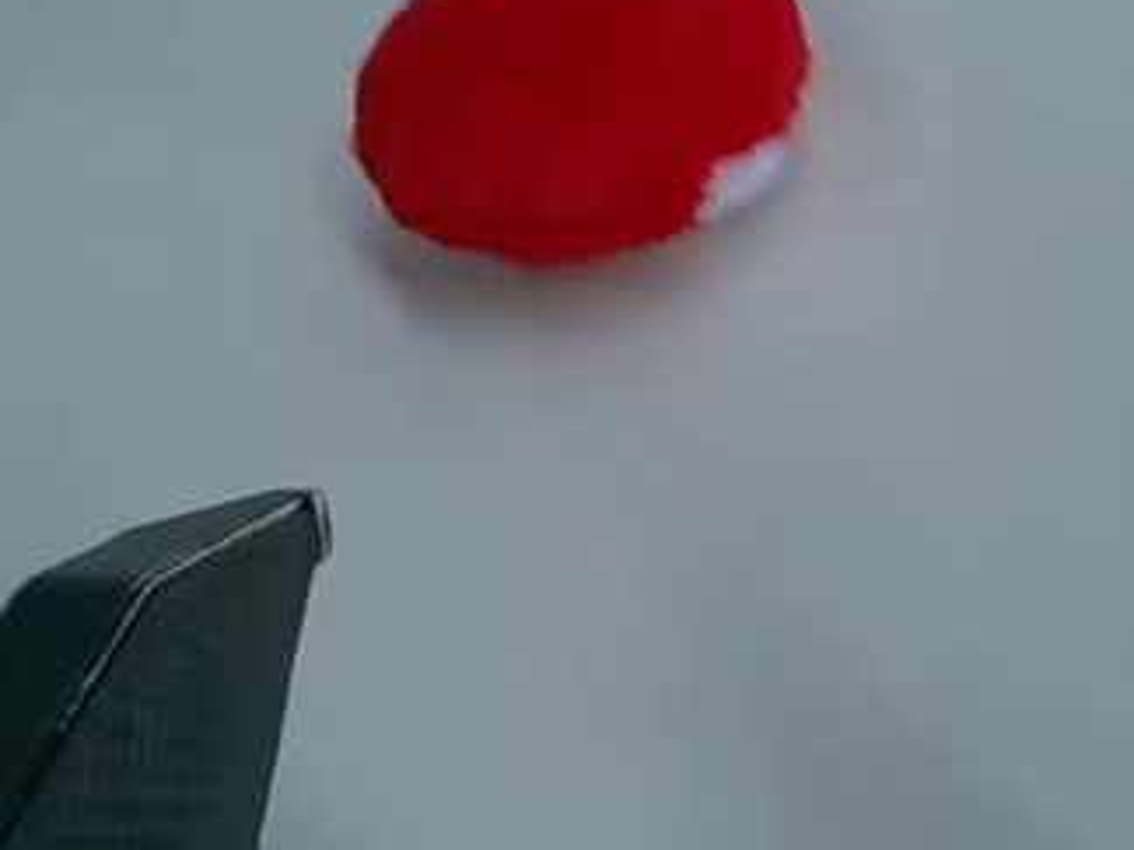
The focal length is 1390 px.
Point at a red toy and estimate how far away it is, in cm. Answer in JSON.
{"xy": [589, 68], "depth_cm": 18.6}
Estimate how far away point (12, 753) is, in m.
0.062
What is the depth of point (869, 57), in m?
0.227
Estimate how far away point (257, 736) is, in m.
0.088
